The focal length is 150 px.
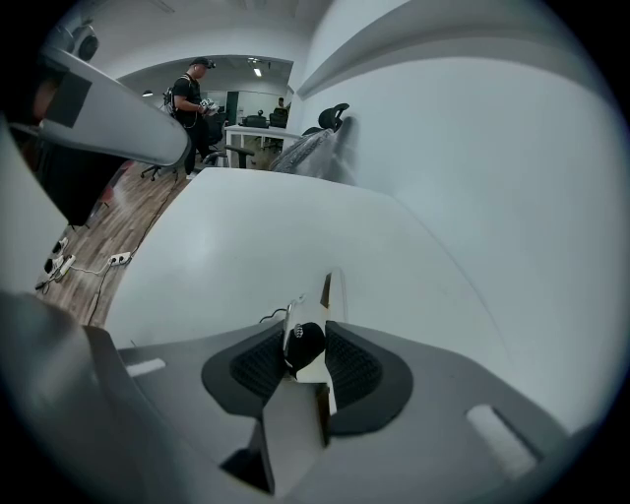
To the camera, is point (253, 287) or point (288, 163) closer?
point (253, 287)

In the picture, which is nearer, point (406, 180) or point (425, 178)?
point (425, 178)

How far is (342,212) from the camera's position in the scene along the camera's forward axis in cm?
30.2

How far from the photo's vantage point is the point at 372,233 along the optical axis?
10.78 inches

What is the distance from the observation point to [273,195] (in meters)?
0.286

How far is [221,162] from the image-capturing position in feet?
2.445

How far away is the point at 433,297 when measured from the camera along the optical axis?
0.639ft

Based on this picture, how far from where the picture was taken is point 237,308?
0.128 metres

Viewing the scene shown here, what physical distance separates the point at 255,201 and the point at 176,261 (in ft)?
0.547

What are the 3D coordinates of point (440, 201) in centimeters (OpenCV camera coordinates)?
(35.9, -13.3, 32.8)

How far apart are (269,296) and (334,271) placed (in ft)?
0.278

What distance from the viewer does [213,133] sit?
2.183 meters

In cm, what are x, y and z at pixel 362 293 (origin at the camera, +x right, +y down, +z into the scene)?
(6.3, 5.5, 17.4)

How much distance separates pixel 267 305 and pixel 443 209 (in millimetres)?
474

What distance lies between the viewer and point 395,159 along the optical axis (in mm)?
474

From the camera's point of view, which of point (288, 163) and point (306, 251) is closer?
point (306, 251)

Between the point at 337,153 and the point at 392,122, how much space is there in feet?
1.757
